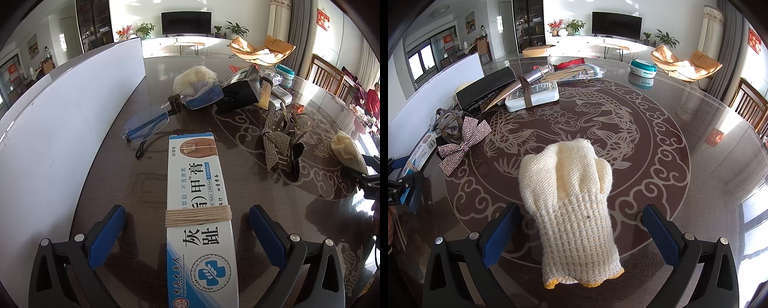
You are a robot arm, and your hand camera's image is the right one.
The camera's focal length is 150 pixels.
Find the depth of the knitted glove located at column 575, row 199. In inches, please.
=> 3.3 in.
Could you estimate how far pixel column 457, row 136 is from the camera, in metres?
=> 0.136 m.
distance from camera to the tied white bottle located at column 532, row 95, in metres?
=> 0.193 m.
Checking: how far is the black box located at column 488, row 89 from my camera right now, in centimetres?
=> 17.3 cm.
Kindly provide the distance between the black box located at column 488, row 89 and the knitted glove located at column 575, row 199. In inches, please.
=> 8.5 in.
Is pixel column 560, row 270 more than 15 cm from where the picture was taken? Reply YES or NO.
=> NO.
